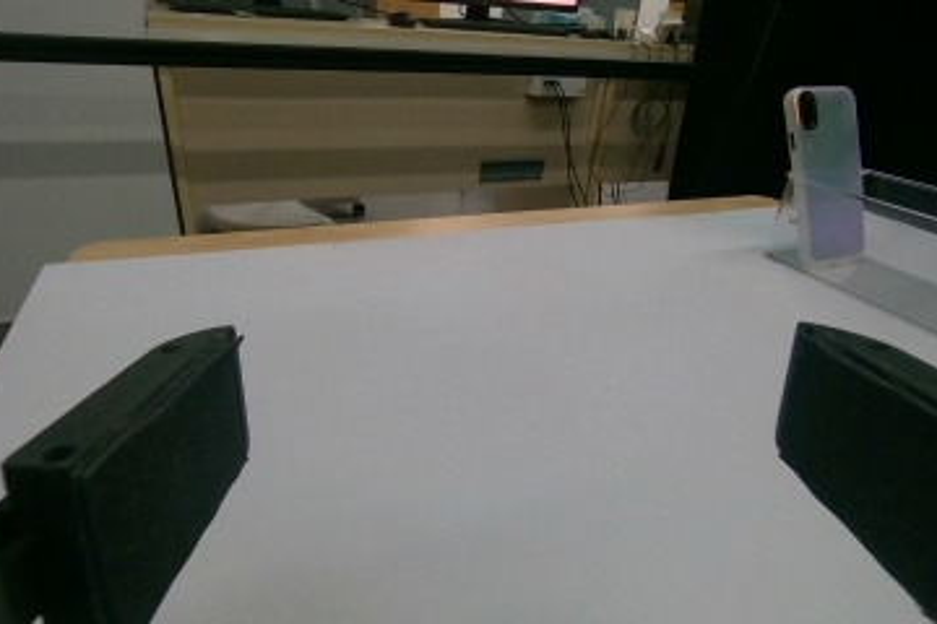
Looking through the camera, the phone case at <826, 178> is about 46.4 cm away.
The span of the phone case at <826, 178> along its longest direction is 14.9 cm.
